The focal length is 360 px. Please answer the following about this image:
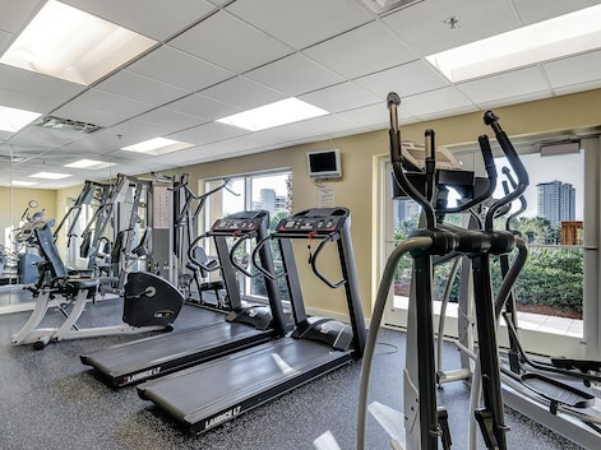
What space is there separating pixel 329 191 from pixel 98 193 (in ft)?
11.7

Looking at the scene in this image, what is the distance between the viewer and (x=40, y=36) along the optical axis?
2.83m

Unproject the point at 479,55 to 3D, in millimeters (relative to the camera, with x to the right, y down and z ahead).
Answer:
(1499, -1418, 2920)

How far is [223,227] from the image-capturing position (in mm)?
4195

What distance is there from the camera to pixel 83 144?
556 cm

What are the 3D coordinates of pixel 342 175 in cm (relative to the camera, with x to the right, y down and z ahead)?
(61, -71, 510)

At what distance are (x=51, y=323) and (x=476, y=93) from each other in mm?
5822

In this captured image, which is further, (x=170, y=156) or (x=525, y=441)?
(x=170, y=156)

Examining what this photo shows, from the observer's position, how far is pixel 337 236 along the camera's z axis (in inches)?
125

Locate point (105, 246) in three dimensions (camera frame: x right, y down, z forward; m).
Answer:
(-3.44, 0.38, 6.59)

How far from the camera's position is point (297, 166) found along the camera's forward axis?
5647 millimetres

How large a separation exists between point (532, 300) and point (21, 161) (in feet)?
24.8

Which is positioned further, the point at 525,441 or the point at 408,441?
the point at 525,441

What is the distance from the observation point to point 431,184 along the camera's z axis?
4.50 ft

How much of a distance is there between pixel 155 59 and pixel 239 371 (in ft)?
8.41

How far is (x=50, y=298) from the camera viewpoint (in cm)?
430

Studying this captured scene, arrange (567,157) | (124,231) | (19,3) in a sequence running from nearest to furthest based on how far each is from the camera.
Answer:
(19,3)
(567,157)
(124,231)

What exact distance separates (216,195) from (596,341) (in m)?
6.33

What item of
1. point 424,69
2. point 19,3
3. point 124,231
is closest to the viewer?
point 19,3

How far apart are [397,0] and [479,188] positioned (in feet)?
3.83

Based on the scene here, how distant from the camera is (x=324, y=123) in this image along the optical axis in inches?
173

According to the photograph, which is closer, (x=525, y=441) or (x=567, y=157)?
(x=525, y=441)

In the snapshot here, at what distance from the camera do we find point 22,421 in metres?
2.51
